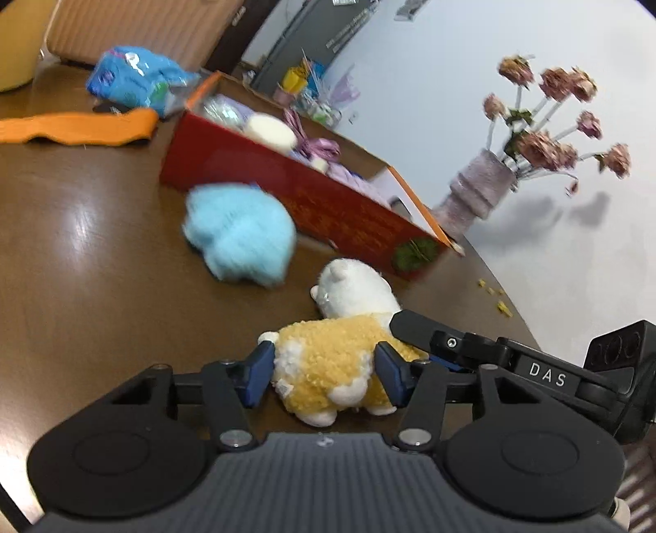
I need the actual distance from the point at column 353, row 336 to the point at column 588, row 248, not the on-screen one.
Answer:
77.6 centimeters
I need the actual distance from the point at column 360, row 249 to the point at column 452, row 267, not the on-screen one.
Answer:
31.2 centimeters
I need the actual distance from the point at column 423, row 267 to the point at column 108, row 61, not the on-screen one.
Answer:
48.0 centimeters
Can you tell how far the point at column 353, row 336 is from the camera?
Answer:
15.9 centimeters
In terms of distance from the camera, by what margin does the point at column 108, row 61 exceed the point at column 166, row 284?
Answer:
6.0 centimeters
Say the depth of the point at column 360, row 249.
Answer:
32.5 centimeters
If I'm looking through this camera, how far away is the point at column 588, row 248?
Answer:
56.8 centimeters
